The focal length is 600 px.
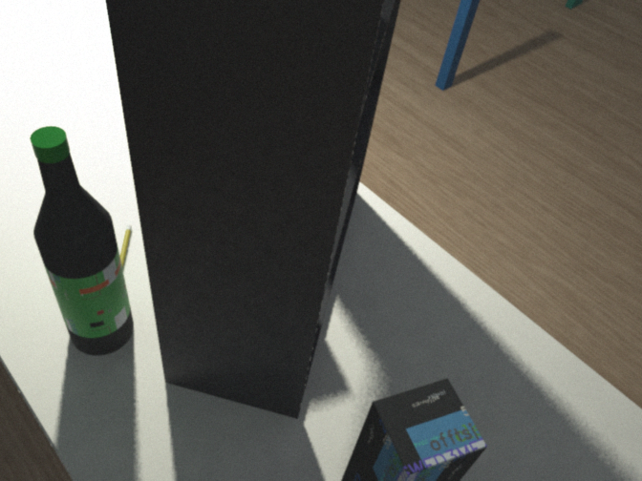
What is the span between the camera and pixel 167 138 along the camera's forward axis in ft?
1.368

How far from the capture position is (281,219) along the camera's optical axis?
17.80 inches

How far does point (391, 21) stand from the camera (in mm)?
725

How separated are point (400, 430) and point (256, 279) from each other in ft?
0.554

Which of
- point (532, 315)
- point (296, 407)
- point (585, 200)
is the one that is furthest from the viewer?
point (585, 200)

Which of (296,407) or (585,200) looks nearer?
(296,407)

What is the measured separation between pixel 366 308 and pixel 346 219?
155 mm

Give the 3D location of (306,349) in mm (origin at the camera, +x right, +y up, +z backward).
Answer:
(-14, -105, -576)

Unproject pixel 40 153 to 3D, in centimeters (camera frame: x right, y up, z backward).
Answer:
(-23.8, 7.4, -50.2)

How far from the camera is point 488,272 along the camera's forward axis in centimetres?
214.0

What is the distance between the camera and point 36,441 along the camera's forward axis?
155.8 centimetres

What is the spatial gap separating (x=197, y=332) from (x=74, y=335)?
18.1cm

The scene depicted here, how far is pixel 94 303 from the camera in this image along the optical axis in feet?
2.072

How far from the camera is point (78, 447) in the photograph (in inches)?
24.94

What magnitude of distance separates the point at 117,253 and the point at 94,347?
0.139 m

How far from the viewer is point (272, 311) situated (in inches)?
21.33

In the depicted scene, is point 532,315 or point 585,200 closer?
point 532,315

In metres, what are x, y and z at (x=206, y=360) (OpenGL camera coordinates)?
(-0.121, -0.127, -0.634)

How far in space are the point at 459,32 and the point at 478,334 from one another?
7.046 ft

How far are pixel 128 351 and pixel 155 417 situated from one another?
0.306 feet

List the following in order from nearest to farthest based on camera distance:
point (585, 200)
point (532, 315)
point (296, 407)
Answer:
point (296, 407) < point (532, 315) < point (585, 200)

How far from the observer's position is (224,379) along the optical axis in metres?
0.656
